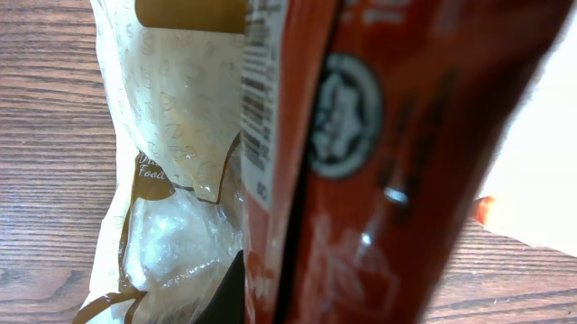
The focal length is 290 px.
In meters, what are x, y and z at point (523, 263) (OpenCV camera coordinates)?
(0.129, 0.056, 0.160)

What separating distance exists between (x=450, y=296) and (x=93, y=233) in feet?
0.67

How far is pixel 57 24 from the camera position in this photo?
0.405ft

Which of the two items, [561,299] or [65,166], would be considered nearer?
[65,166]

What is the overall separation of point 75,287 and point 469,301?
23.0 cm

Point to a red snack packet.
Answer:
[388,172]

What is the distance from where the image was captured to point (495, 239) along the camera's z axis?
15.5 centimetres

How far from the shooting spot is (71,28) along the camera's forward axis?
0.12m

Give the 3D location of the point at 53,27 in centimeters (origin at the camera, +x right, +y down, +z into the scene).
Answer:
(-10.1, -5.8, 12.4)

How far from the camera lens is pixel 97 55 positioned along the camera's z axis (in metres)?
0.13

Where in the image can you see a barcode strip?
[257,99]

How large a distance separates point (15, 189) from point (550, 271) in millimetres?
290

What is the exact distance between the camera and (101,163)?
143 millimetres

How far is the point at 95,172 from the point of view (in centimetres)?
14.5

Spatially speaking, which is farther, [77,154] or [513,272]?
[513,272]

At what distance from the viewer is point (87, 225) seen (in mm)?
155

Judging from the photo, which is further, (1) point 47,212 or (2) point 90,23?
(1) point 47,212

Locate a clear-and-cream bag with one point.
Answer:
(170,206)

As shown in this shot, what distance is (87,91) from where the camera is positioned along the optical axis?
132mm

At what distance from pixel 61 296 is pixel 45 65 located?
0.436 ft
